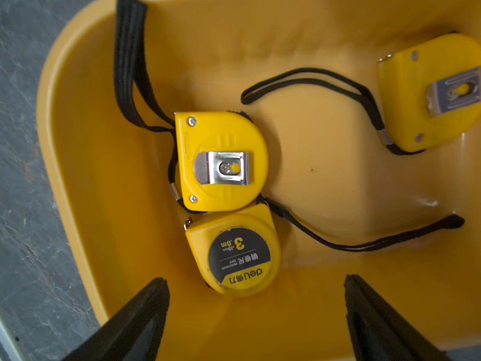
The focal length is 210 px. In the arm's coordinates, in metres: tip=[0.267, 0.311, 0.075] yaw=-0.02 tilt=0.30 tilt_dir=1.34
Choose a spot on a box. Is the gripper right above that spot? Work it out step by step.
Box: pixel (49, 149)
Where the gripper would land: (252, 254)
Offset right in the picture ≈ -0.080 m
Offset up in the picture ≈ 0.061 m
Picture right, in the arm's axes = (cos(yaw), sin(yaw)) = (cos(-0.02), sin(-0.02)) = (1.000, -0.020)
Picture up, in the arm's axes = (-sin(yaw), cos(yaw)) = (0.020, 1.000)
Move = offset right · picture right + offset up · picture up = -0.080 · (1.000, -0.020) + 0.061 · (0.020, 1.000) = (-0.079, 0.063) m
New position = tip + move = (0.267, 0.311) + (-0.079, 0.063) = (0.188, 0.374) m
Length of the move = √((-0.079)² + 0.063²) = 0.101 m
Lined up (within 0.02 m)? 0.101 ≥ 0.02, so no
